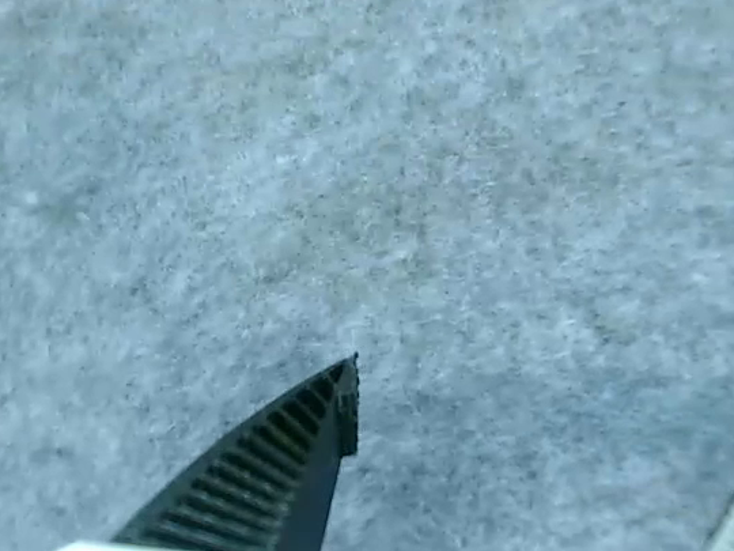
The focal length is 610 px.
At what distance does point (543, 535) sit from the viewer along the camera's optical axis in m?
0.124

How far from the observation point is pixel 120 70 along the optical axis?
0.556ft

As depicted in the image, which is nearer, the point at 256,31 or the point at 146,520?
the point at 146,520

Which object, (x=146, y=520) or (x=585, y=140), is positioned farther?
(x=585, y=140)

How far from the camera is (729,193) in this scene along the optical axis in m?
0.122

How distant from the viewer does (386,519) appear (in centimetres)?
13.4

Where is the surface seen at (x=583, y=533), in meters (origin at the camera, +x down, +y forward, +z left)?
(0.052, 0.121, -0.044)

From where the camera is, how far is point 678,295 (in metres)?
0.123

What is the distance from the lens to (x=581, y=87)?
5.24 inches

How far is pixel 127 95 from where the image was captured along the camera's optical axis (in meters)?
0.168

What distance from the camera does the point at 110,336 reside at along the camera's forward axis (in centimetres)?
16.1

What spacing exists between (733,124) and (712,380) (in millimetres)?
52

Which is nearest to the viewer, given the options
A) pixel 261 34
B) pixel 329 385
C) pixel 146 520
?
pixel 146 520

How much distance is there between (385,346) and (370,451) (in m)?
0.024

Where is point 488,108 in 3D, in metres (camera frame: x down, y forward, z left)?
(-0.038, 0.139, -0.027)

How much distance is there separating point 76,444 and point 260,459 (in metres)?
0.083

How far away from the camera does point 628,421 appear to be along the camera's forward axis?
0.400ft

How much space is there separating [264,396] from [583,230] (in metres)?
0.082

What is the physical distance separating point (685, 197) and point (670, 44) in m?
0.033

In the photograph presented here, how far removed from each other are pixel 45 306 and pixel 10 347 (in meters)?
0.015

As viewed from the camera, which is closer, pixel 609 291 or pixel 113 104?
pixel 609 291

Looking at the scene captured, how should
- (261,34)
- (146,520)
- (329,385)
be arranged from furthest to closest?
(261,34), (329,385), (146,520)

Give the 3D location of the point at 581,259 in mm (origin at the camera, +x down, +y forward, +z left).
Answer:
(-3, 129, -45)
